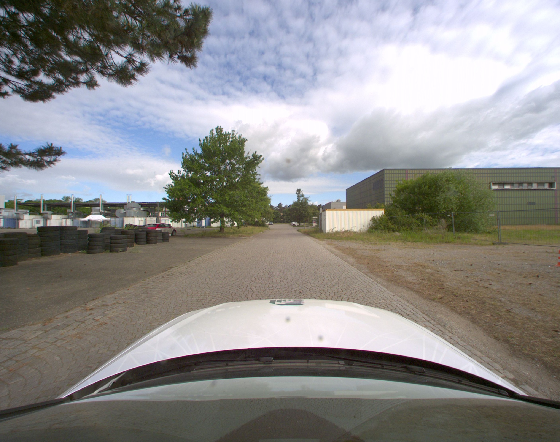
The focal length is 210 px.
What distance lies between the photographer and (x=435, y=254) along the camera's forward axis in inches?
357

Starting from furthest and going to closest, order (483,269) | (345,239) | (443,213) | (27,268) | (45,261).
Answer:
(443,213) → (345,239) → (45,261) → (27,268) → (483,269)

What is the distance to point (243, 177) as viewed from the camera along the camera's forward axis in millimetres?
21889

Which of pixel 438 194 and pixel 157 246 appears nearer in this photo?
pixel 157 246

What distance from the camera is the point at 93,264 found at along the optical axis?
7.64 metres

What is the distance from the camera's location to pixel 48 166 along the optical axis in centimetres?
522

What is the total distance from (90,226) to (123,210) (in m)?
10.0

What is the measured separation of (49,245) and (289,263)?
10627 mm

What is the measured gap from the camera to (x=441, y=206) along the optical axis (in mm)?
20167

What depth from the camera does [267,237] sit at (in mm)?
21908

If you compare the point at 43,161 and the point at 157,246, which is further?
the point at 157,246

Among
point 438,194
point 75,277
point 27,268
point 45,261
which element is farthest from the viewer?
point 438,194

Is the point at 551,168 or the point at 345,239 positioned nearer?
the point at 345,239

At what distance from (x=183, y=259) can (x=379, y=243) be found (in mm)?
11443

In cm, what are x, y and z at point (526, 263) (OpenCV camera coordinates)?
(803, 145, 695)

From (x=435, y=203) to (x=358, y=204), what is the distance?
95.1ft

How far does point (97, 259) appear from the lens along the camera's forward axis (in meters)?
8.54

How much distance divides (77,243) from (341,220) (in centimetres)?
1987

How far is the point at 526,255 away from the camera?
841 cm

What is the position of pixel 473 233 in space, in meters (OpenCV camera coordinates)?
(16.14, 1.17, 17.81)

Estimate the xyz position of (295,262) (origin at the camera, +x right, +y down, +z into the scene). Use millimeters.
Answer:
(412, 1577, 7800)

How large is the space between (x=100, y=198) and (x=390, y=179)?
71.7 metres

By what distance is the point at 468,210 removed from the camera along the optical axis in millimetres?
21251
